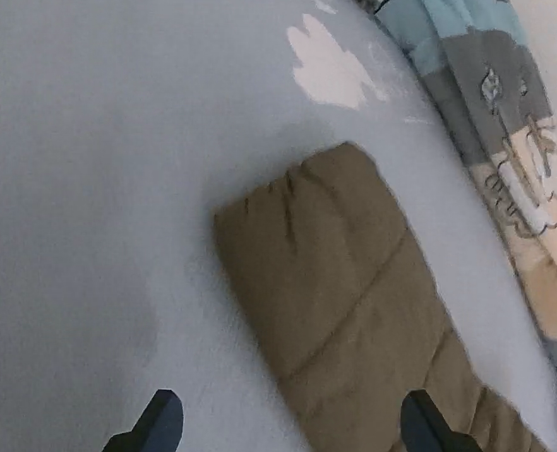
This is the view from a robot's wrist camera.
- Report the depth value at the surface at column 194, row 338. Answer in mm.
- 156 millimetres
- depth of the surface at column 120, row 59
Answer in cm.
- 18.6 centimetres
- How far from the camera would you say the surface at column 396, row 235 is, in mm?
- 227 millimetres
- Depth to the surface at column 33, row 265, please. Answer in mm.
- 125 millimetres
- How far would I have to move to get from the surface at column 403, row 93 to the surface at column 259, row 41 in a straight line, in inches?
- 8.6 inches
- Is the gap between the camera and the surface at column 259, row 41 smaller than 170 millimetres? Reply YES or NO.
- NO
